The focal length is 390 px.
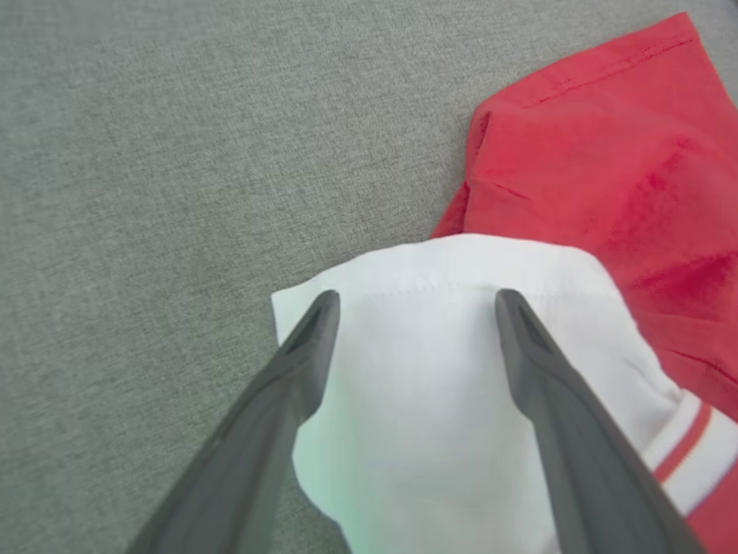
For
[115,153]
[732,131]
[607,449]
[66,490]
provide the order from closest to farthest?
1. [607,449]
2. [66,490]
3. [115,153]
4. [732,131]

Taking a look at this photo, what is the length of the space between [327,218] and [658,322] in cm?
12.4

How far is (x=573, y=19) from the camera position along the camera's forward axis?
19.3 cm

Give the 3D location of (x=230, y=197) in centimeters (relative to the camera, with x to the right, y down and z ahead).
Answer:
(-4.8, -2.8, 14.0)

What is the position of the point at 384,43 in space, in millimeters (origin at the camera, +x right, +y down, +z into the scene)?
(7, -100, 167)

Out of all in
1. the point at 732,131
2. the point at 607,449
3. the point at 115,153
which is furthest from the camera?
the point at 732,131

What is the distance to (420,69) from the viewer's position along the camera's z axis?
16.7 centimetres

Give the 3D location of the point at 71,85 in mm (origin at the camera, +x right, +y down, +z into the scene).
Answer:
(-101, -66, 140)

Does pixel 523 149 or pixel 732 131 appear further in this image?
pixel 732 131

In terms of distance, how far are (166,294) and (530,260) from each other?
11.8 cm

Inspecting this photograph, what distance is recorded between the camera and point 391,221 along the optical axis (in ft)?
0.492

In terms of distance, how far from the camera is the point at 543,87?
0.172 meters

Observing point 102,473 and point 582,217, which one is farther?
point 582,217

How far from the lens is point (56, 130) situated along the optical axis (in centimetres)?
13.5

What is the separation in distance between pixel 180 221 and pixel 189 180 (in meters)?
0.015

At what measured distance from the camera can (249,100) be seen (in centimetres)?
14.9

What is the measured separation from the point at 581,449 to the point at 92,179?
158 mm

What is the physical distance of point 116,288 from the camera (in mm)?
128

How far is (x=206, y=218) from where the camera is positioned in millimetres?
137

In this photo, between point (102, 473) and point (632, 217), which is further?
point (632, 217)

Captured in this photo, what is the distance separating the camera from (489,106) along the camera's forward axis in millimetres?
163

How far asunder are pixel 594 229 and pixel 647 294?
32 millimetres

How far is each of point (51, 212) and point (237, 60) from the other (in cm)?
8.3
